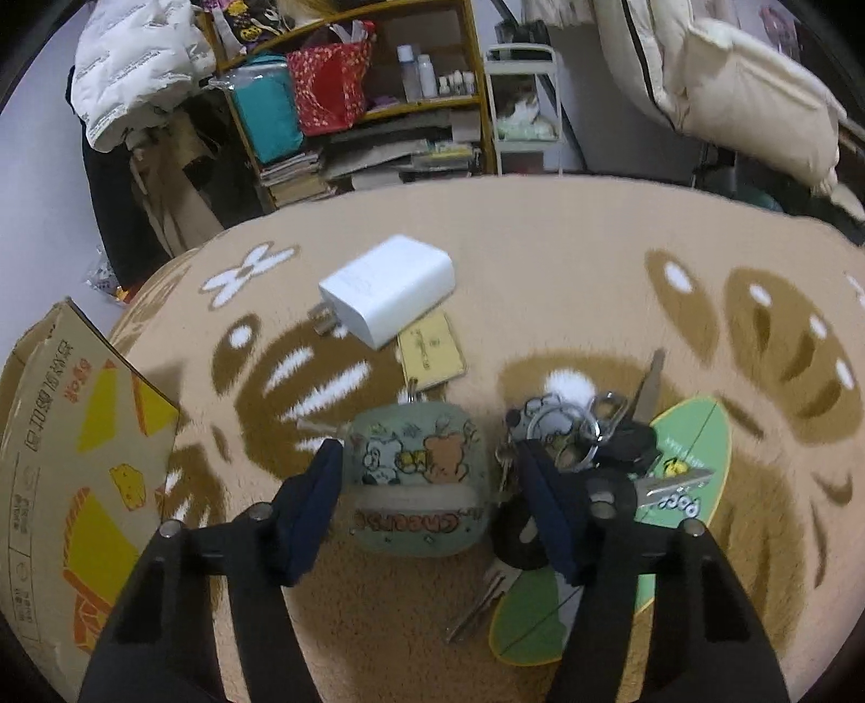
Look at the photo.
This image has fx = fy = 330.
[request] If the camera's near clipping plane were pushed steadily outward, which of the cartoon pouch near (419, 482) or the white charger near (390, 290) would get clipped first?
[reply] the cartoon pouch
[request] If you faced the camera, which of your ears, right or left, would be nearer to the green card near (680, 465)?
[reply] left
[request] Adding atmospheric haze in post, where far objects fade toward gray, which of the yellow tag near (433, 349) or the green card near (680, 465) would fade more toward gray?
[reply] the yellow tag
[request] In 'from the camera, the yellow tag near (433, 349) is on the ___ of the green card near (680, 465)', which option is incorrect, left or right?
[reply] right
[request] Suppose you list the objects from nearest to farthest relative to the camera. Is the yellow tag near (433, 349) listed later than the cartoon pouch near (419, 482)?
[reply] yes
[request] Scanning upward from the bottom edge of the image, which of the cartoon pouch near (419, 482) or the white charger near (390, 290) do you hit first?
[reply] the cartoon pouch
